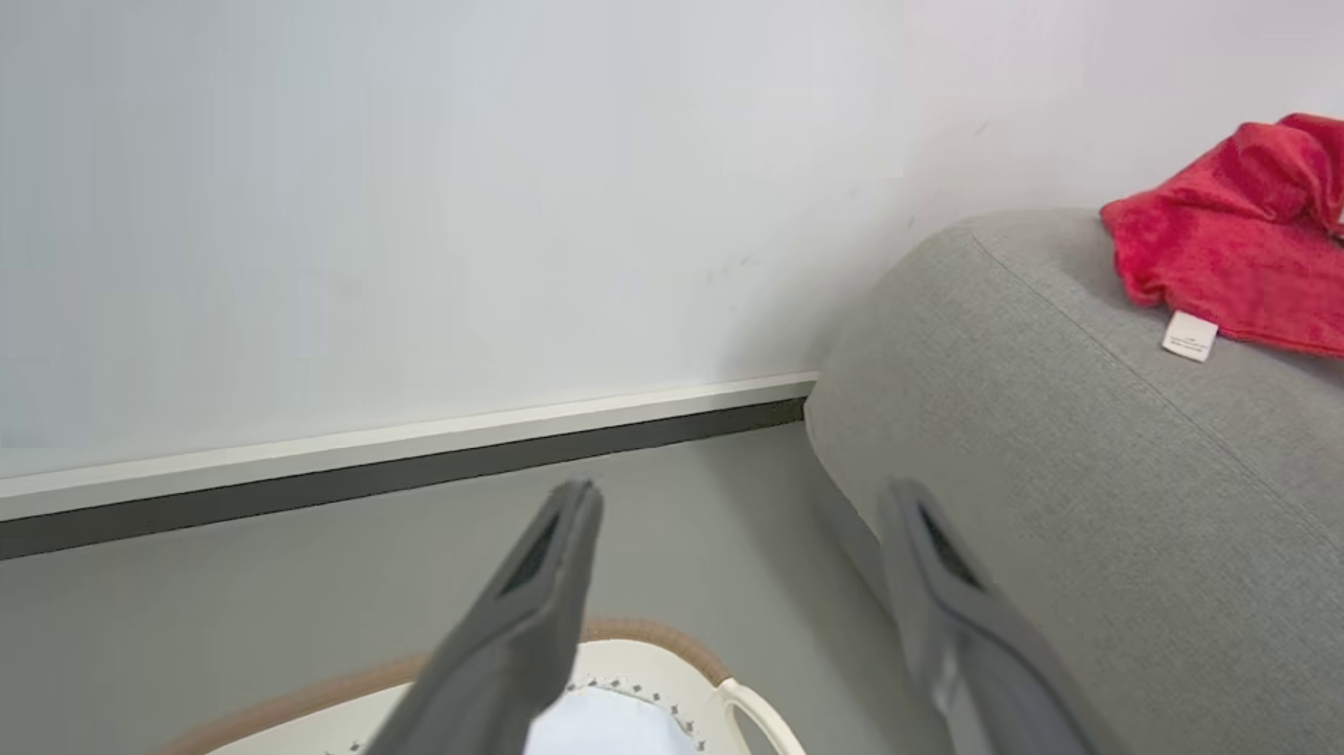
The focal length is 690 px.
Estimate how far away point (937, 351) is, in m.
0.485
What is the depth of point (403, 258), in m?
0.448
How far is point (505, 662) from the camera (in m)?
0.074
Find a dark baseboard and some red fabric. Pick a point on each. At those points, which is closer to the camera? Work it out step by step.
Dark baseboard: pixel (388, 479), depth: about 56.8 cm
Red fabric: pixel (1302, 242), depth: about 39.7 cm
Comparison: 39.7 < 56.8
Closer: red fabric
